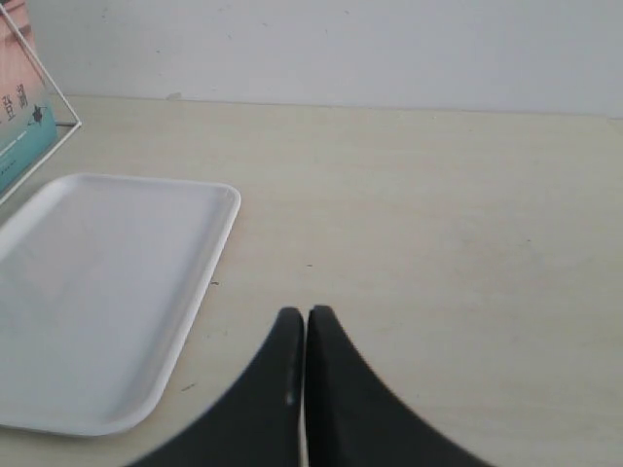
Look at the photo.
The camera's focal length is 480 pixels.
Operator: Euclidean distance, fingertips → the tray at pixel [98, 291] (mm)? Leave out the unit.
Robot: 300
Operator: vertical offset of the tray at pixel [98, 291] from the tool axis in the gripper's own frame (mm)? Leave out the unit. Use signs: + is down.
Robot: 114
